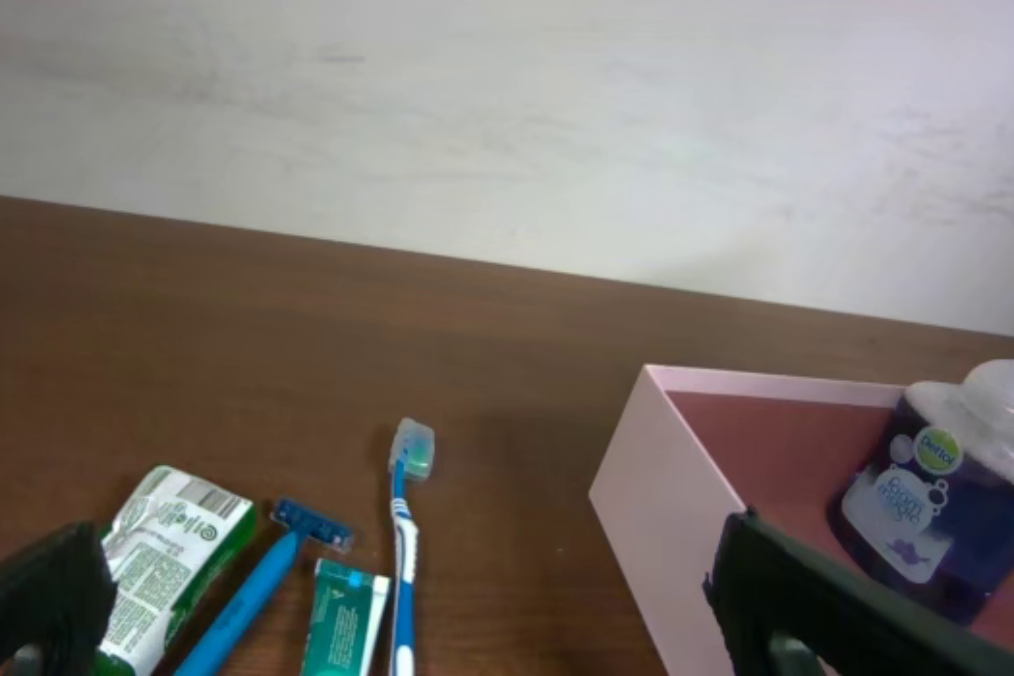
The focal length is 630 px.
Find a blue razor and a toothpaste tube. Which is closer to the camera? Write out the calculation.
Blue razor: at (309, 524), depth: about 29.9 cm
Toothpaste tube: at (352, 591), depth: about 27.1 cm
Comparison: 27.1 < 29.9
Answer: toothpaste tube
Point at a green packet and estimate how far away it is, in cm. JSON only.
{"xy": [186, 522], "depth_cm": 26.2}
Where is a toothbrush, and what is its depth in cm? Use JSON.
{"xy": [412, 441], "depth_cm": 36.0}
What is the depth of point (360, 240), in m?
0.628
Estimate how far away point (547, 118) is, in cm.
57.0
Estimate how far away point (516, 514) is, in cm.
34.3
